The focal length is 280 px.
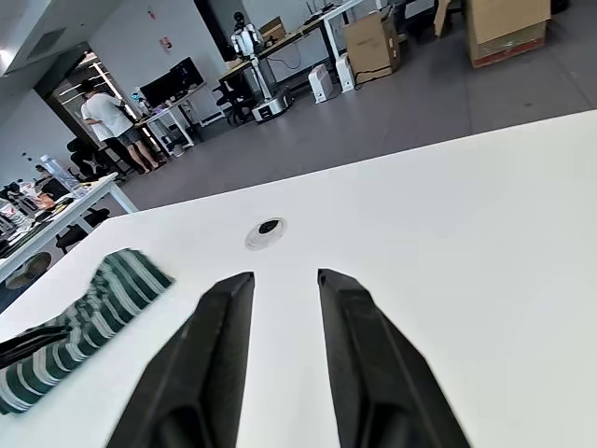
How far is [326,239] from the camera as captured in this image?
32.9cm

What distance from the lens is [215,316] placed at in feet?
0.22

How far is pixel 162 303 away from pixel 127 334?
0.05 m

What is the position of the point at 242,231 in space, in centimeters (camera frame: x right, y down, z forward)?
(-8.1, -1.8, 42.6)

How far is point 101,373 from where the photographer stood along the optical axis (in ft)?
1.05

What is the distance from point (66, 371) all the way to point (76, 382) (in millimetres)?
26

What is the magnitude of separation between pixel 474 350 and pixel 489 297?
0.04 metres

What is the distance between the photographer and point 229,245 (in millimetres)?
413

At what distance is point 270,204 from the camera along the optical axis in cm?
44.4

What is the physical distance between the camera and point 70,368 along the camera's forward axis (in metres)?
0.34

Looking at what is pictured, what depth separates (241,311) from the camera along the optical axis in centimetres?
7.9

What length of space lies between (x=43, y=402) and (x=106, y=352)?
0.286 feet

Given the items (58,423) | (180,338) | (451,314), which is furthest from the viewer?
(58,423)

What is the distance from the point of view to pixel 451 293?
22.1cm

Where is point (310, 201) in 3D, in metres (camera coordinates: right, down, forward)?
(0.019, -0.059, 0.402)

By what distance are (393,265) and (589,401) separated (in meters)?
0.15

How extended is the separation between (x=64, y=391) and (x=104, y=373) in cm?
6.0

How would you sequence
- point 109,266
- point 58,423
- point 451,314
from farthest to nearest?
point 109,266
point 58,423
point 451,314

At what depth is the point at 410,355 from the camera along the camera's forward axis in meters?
0.06

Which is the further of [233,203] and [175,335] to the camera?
[233,203]

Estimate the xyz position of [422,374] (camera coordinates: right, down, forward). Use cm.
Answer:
(2.6, 2.7, 5.8)

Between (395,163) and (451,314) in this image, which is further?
(395,163)
